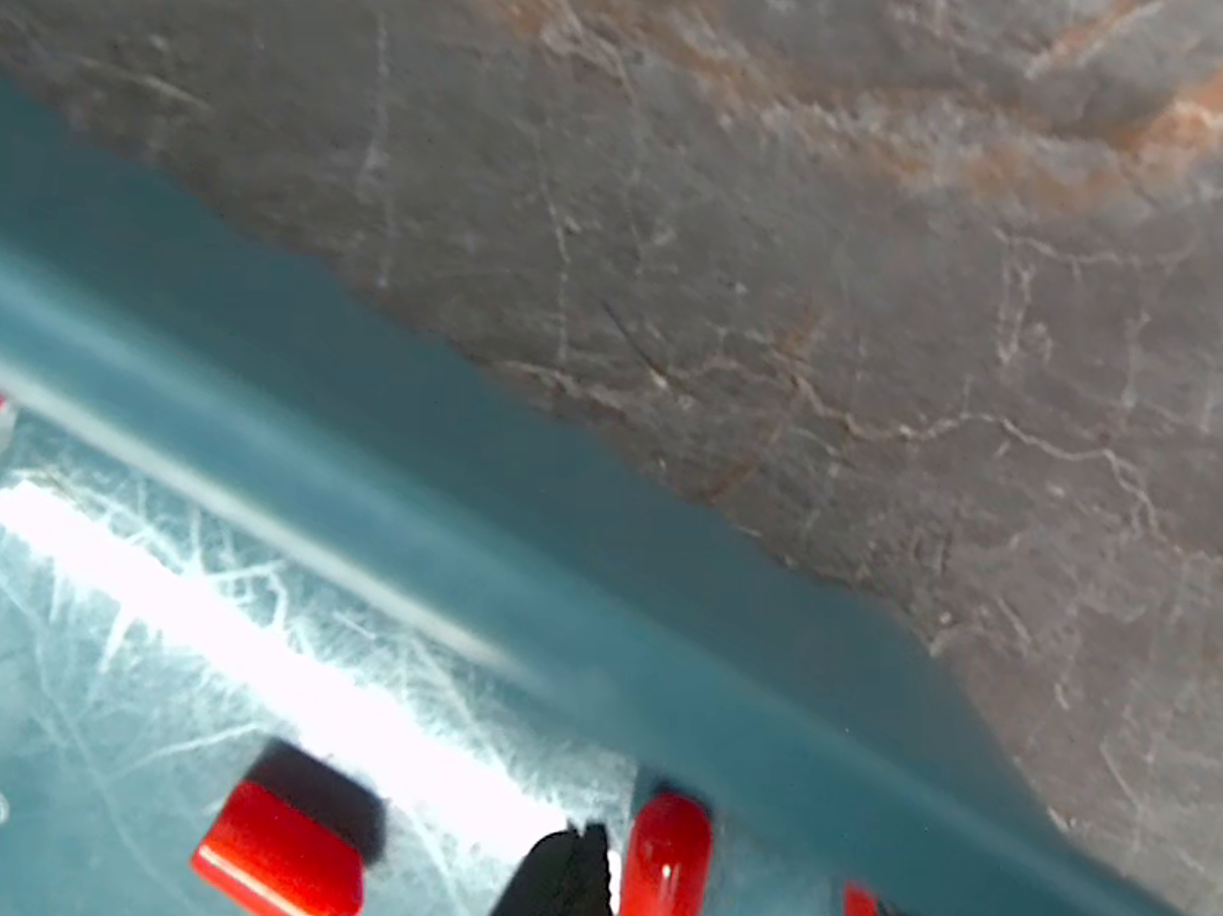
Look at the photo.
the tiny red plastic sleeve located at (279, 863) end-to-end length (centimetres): 1.8
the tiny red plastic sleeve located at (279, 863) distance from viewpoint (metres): 0.106
